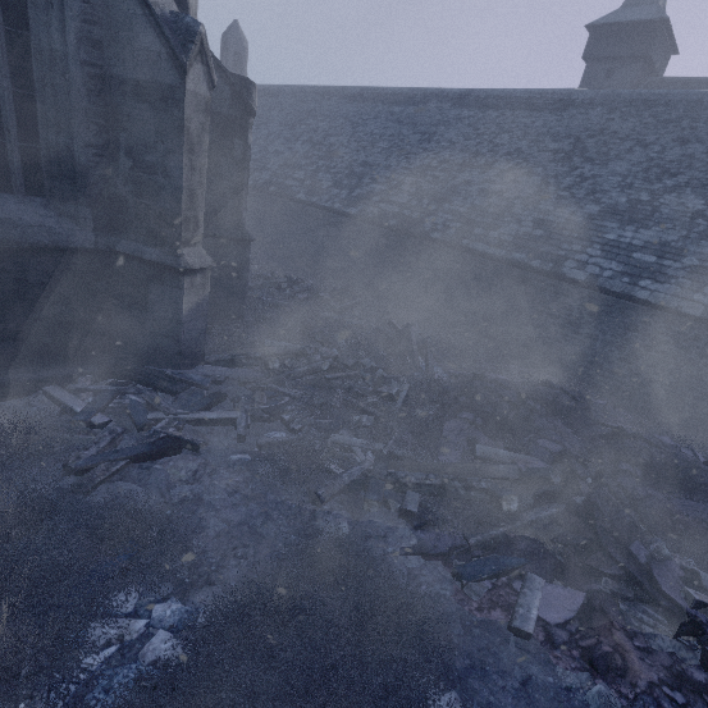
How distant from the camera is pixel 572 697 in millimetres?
3658

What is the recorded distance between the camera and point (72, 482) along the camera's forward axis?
4995 mm

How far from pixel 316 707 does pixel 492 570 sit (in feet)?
8.25

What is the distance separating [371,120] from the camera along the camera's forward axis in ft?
69.1

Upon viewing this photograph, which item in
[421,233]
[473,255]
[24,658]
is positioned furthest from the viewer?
[421,233]

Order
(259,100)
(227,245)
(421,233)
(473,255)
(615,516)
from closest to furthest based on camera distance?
(615,516), (227,245), (473,255), (421,233), (259,100)

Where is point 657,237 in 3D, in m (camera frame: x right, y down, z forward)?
(8.08, -3.09, 10.59)

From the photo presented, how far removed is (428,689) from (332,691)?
2.78 ft

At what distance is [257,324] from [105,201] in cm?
514

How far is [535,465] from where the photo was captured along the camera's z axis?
609 cm

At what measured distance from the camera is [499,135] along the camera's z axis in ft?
53.2

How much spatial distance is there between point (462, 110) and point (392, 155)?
13.1ft

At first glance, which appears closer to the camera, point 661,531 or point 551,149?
point 661,531

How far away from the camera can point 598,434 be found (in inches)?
309

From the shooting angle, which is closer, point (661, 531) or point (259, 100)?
point (661, 531)

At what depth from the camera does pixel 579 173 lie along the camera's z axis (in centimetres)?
1309

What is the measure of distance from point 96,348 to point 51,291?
1204mm

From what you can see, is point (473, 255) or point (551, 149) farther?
point (551, 149)

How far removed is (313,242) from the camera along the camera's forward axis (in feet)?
61.0

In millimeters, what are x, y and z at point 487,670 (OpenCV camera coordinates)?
(1264, 2994, 3759)

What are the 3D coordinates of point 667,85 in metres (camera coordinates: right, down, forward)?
(18.19, -15.55, 23.22)

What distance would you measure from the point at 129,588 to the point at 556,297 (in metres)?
11.4

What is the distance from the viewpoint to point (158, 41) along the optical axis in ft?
17.9
